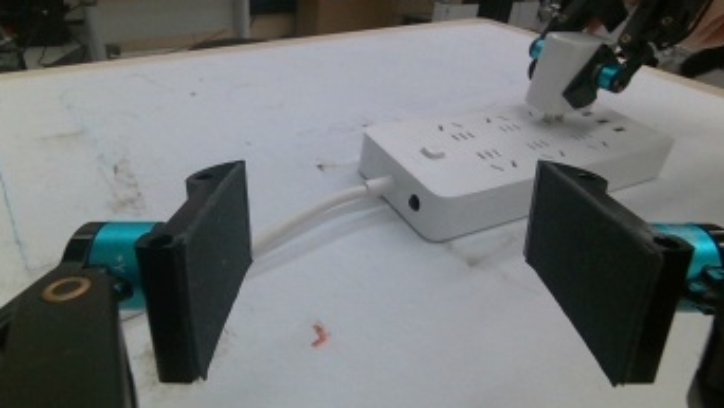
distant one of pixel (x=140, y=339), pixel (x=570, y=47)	Pixel (x=570, y=47).
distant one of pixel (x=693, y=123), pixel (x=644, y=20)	Pixel (x=693, y=123).
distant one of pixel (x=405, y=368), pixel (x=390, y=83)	Pixel (x=390, y=83).
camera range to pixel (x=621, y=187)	321 millimeters.
